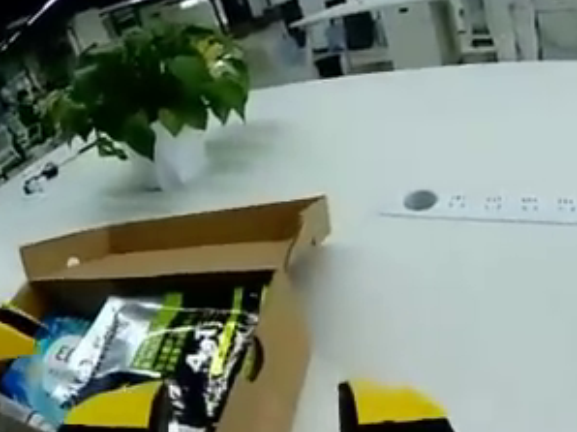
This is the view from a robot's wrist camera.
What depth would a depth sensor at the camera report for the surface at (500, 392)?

23.2 centimeters

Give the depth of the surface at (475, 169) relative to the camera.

47.2 centimeters

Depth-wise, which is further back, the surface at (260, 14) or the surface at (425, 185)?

the surface at (260, 14)

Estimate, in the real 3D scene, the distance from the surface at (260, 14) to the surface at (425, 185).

587.4 centimeters

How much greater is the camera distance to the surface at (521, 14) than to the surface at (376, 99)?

120.9 centimeters

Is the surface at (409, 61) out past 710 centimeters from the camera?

no

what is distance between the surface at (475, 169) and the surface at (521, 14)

229.0 centimeters

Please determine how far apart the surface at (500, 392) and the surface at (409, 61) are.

304.3 centimeters

